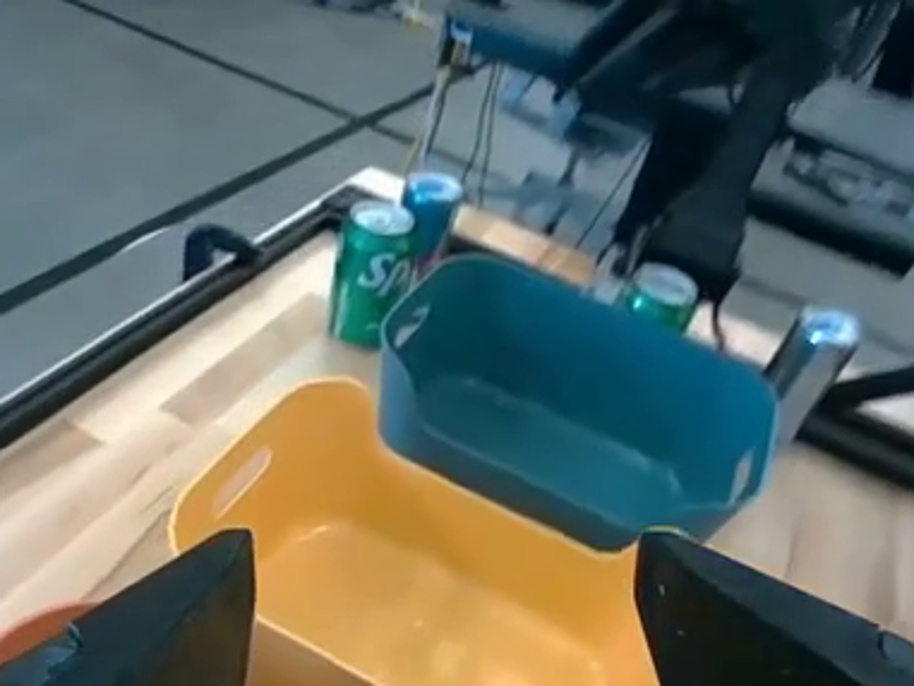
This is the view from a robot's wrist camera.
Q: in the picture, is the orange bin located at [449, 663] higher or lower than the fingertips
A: lower
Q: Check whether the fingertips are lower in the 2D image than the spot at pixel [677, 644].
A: no
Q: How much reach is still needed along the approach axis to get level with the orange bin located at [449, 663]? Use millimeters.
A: about 312 mm
